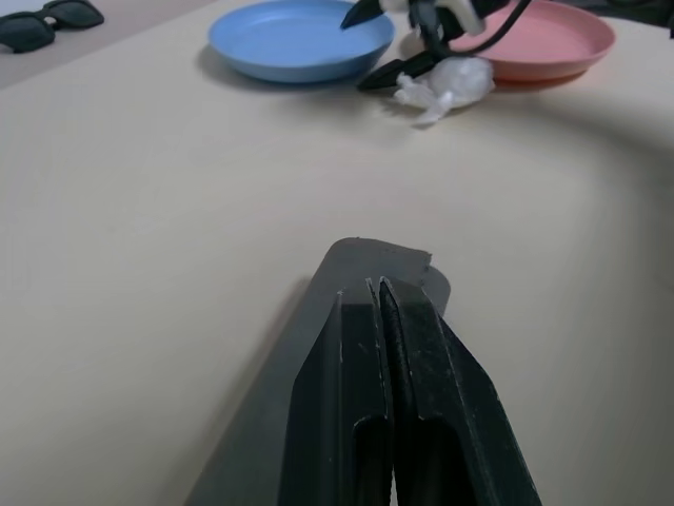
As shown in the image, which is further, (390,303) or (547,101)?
(547,101)

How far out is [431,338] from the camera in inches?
2.69

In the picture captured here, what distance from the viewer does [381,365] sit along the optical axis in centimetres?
6.4

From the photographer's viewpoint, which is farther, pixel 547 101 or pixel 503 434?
pixel 547 101

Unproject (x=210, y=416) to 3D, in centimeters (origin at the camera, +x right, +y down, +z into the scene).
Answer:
(-5.5, 7.0, 17.7)

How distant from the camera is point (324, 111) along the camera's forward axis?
0.353m

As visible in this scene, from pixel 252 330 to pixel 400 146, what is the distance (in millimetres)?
185

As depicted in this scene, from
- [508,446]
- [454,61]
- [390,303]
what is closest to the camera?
[508,446]

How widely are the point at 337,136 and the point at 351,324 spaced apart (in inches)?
10.87

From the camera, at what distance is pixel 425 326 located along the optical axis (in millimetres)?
71

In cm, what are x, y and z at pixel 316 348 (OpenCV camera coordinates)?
(-0.4, 1.6, 7.1)

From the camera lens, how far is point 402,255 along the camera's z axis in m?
0.195

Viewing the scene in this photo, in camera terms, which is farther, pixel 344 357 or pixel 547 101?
pixel 547 101

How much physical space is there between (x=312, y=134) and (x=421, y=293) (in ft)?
0.894

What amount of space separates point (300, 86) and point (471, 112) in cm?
15.4

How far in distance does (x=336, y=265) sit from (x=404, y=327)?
0.407 feet

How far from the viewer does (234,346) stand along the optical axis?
0.659ft

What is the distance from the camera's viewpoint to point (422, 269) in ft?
0.625

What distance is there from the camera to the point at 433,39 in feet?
1.075

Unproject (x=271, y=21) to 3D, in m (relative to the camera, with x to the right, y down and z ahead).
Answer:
(-0.076, -0.265, 0.471)

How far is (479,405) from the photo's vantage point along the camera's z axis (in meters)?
0.060

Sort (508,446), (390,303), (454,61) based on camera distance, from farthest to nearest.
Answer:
(454,61), (390,303), (508,446)
